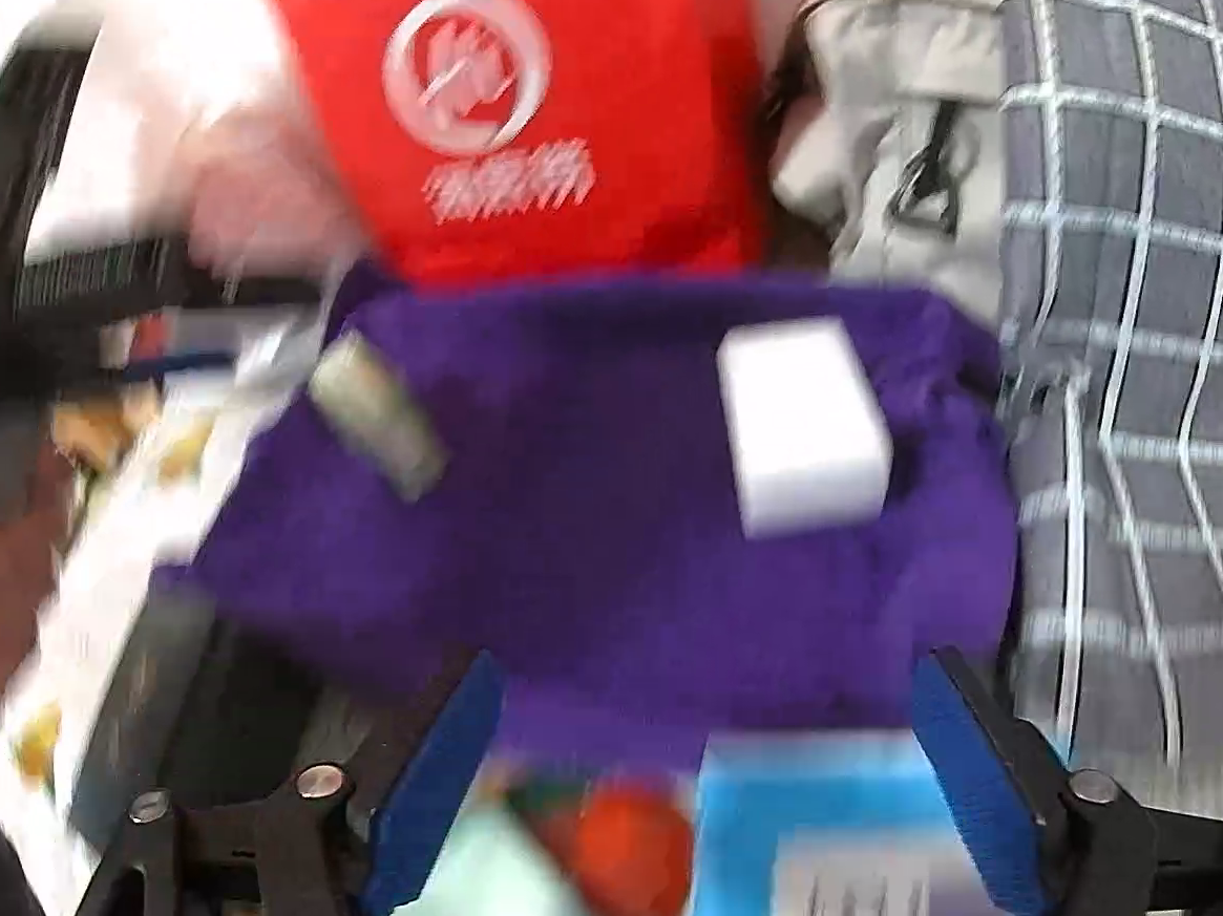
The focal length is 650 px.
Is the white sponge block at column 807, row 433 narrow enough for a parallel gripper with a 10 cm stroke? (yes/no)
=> Yes.
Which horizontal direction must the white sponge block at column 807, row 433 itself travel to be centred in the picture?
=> left
